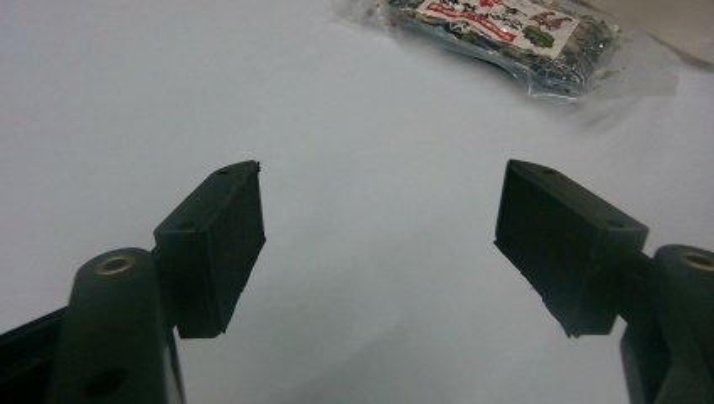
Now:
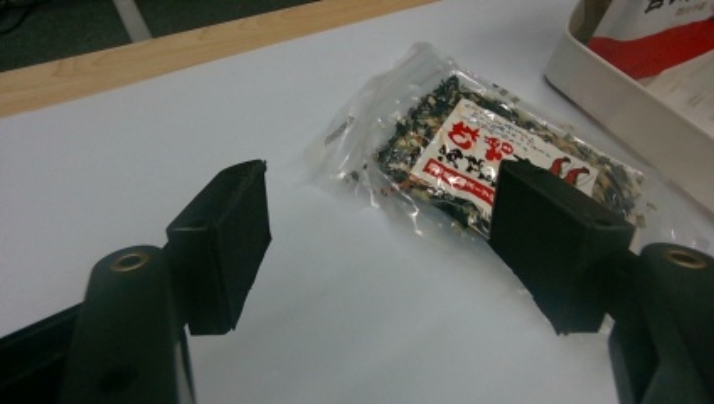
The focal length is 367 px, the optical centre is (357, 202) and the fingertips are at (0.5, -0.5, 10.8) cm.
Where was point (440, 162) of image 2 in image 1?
[440, 4]
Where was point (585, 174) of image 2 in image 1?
[568, 21]
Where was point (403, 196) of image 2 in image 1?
[410, 22]
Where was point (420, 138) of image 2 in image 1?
out of view
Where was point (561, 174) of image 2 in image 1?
[545, 20]
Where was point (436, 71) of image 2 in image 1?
out of view
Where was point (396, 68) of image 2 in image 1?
out of view
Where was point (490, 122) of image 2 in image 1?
out of view
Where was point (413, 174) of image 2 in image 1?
[418, 10]
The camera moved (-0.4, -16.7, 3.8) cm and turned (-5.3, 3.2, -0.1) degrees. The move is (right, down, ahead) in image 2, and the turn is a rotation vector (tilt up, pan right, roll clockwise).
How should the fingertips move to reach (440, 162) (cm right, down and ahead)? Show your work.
Same point in image 1: (440, 4)
Lens distortion: small
With the camera's turn undone = (440, 4) rotated by (5.3, -3.2, 0.1) degrees = (423, -40)
Shift in y = -40 - 162 = -202 px
Pixels from centre = -40 - 202 = -242 px
Depth = (focal length * move down - pixels from centre * move ahead) / shift = (367 * (-16.7) - (-242) * 3.8) / (-202) = (-6128.9 - (-919.6)) / (-202) = -5209.3 / (-202) = 25.8 cm
Right of the camera = (x - centre x) * depth / focal length = (440 - 357) * 25.8 / 367 = 5.8 cm
Down from the camera = (y - centre y) * depth / focal length = (162 - 202) * 25.8 / 367 = -2.8 cm
From the fingertips = (right, down, depth) - fingertips = (5.8, -2.8, 25.8) - (0.5, -0.5, 10.8) = (5.3, -2.3, 15.0) cm
Between the fingers? no
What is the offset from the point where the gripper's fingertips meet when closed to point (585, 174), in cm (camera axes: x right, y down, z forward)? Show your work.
Same point in image 1: (568, 21)
Lens distortion: small
With the camera's turn undone = (568, 21) rotated by (5.3, -3.2, 0.1) degrees = (552, -17)
Shift in y = -17 - 174 = -191 px
Pixels from centre = -17 - 202 = -219 px
Depth = (focal length * move down - pixels from centre * move ahead) / shift = (367 * (-16.7) - (-219) * 3.8) / (-191) = (-6128.9 - (-832.2)) / (-191) = -5296.7 / (-191) = 27.7 cm
Right of the camera: about 17.4 cm
Down from the camera: about -2.1 cm
From the fingertips = (right, down, depth) - fingertips = (17.4, -2.1, 27.7) - (0.5, -0.5, 10.8) = (16.9, -1.6, 16.9) cm
Between the fingers? no
